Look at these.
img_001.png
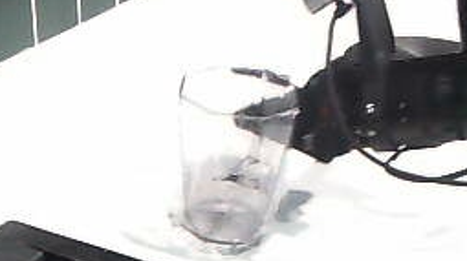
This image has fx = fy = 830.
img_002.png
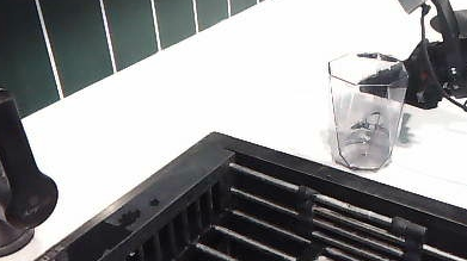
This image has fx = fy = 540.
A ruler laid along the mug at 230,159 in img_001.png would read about 12 centimeters.
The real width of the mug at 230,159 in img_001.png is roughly 7 centimeters.
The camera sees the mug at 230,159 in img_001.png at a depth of 54 centimeters.
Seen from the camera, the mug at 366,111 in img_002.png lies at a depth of 53 centimeters.
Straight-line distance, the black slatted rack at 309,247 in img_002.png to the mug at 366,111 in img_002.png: 15 centimeters.
